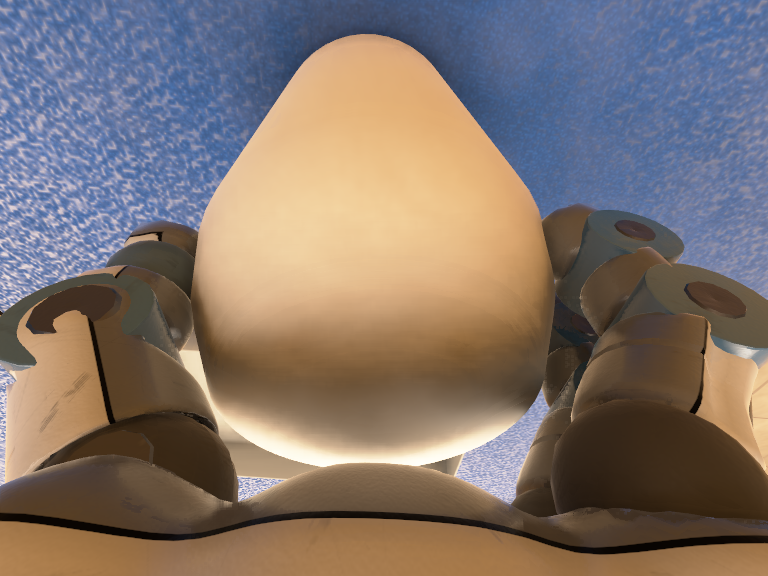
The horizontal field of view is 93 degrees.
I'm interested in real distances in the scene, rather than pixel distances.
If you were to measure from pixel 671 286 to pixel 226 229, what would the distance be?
0.09 metres

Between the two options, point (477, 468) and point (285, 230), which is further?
point (477, 468)

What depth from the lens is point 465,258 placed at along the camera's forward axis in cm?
6.9

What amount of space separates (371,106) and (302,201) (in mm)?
35

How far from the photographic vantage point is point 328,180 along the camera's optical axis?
72 mm

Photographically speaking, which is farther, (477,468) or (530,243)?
(477,468)

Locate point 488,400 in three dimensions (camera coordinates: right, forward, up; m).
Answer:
(0.024, 0.085, -0.026)

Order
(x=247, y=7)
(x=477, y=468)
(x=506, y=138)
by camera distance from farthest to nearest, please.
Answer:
(x=477, y=468)
(x=506, y=138)
(x=247, y=7)

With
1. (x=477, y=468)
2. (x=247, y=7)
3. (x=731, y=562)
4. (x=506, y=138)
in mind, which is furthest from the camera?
(x=477, y=468)

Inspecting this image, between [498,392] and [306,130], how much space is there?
0.246 ft

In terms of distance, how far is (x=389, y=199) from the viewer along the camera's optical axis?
0.07 meters

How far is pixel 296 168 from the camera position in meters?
0.08

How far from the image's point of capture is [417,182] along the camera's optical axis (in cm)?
7.2

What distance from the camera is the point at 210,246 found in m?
0.08

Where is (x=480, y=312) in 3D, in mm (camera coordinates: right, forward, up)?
(19, 70, -5)

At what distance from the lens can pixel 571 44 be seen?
0.20 m

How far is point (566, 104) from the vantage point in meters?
0.22

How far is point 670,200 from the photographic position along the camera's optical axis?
257mm

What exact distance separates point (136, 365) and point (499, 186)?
0.08 metres

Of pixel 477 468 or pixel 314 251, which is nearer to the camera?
pixel 314 251

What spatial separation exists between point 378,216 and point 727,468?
5.9 centimetres

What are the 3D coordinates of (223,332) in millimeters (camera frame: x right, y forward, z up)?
(-32, 72, -9)

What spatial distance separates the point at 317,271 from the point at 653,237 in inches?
3.01
